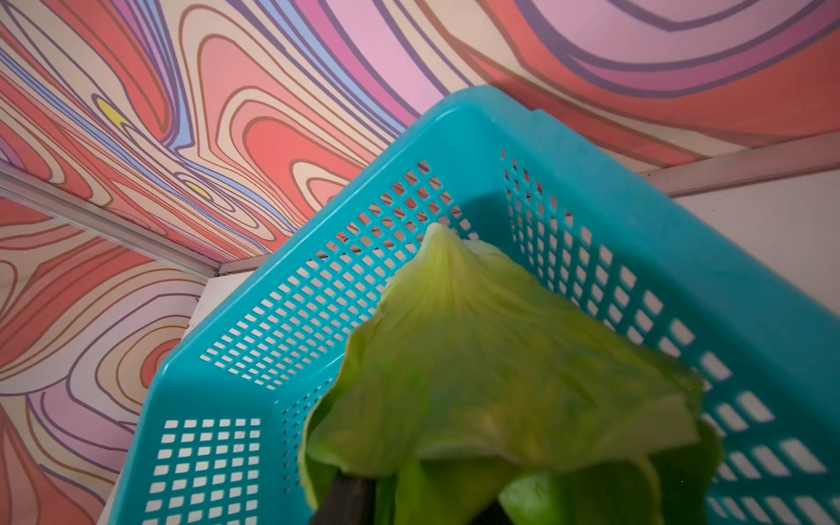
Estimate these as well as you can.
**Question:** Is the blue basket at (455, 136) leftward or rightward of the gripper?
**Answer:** right

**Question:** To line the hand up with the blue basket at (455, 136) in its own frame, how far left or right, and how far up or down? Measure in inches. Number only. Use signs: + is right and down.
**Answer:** 1.1, -2.8

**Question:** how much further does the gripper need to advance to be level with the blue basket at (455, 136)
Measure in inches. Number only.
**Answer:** 4.9

